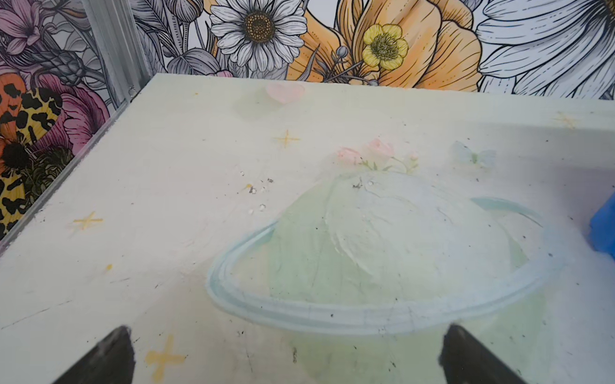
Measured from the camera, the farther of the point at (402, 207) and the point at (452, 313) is the point at (402, 207).
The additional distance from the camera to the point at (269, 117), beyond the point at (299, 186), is 2.9 inches.
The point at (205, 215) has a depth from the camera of 10.6 inches.
